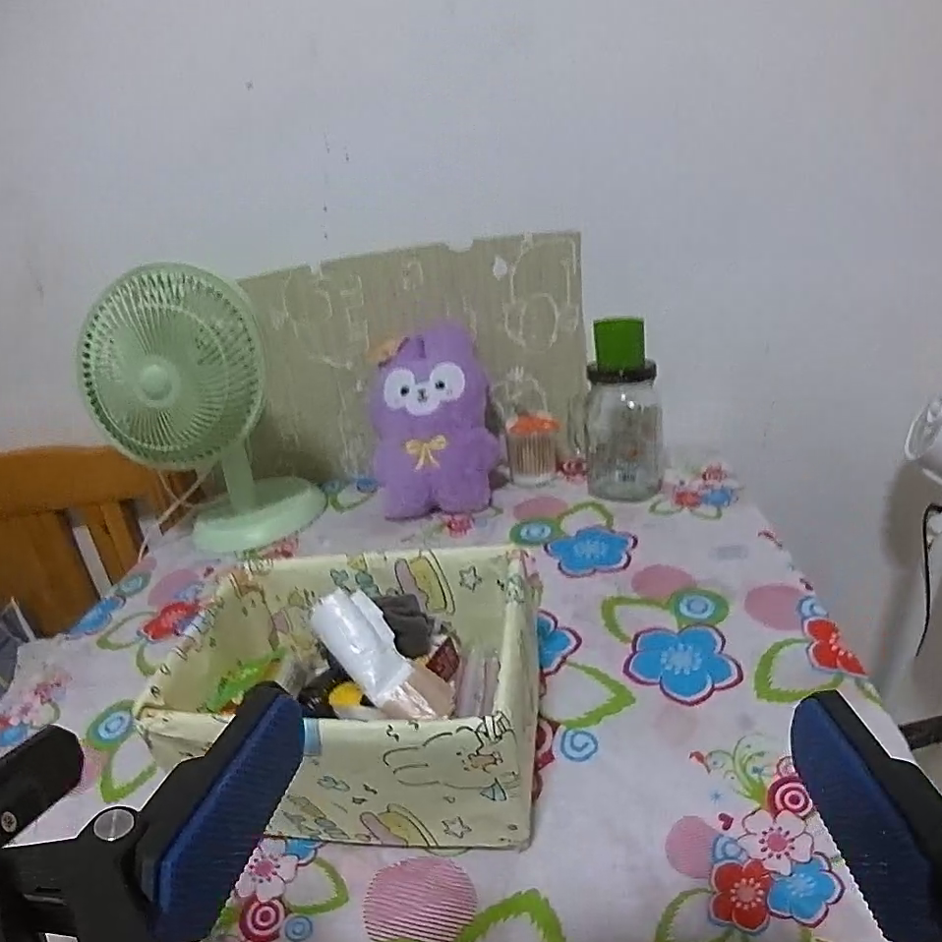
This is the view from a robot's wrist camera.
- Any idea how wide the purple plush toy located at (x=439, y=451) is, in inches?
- approximately 4.9 inches
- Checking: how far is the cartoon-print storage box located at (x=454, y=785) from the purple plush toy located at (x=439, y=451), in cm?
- approximately 42.6 centimetres
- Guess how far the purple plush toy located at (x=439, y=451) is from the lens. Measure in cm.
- approximately 62.5 centimetres
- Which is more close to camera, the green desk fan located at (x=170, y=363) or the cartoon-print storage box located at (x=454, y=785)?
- the cartoon-print storage box
